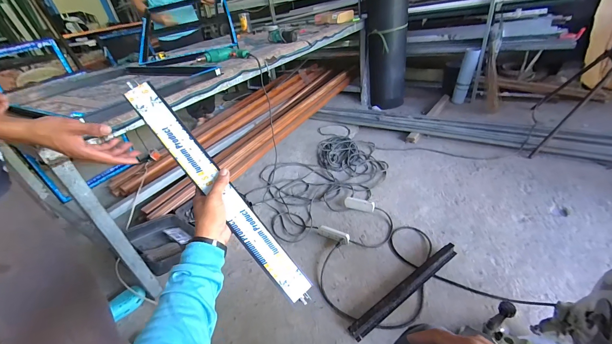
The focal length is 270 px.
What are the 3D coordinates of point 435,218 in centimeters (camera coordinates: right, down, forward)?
(64.5, 23.0, 132.3)

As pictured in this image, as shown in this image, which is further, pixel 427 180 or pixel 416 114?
pixel 416 114

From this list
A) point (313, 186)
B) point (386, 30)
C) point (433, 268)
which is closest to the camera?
point (433, 268)

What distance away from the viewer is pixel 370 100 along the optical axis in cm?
268.9

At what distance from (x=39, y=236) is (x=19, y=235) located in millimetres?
39

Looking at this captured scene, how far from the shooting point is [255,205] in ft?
5.120

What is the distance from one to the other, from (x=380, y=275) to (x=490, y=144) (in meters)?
1.363

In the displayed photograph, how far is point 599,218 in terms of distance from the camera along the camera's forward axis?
1229 millimetres

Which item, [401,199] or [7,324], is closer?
[7,324]

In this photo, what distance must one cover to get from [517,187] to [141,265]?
6.108ft

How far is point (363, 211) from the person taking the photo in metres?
1.399

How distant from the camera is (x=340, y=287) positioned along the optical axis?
107.8cm

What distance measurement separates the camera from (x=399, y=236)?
49.26 inches

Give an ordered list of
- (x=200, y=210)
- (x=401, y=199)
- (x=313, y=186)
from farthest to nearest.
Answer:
(x=313, y=186)
(x=401, y=199)
(x=200, y=210)

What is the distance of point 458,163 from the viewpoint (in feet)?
5.554

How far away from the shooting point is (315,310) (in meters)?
1.012

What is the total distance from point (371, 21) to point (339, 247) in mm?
1942

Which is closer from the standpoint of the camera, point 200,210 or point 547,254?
point 200,210

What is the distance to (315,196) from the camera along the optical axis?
5.162ft

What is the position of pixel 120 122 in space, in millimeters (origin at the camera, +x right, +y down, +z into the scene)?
(-604, -162, 869)

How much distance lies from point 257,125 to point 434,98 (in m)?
1.675

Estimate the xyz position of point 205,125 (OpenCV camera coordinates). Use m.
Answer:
(-0.973, -0.447, 2.575)

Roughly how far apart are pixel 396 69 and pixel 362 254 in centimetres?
182.8
